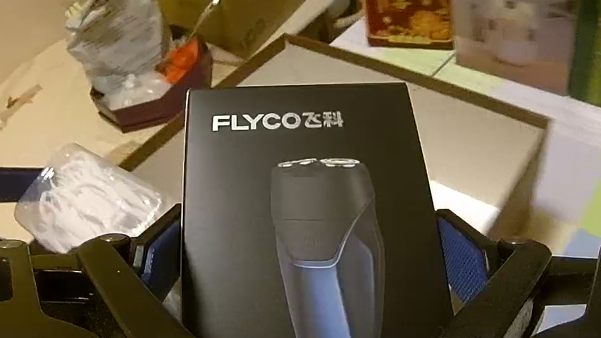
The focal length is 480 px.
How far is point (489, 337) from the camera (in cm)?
5.9
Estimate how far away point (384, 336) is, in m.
0.097
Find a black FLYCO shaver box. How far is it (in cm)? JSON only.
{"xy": [307, 202], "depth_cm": 11.2}
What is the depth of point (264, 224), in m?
0.111
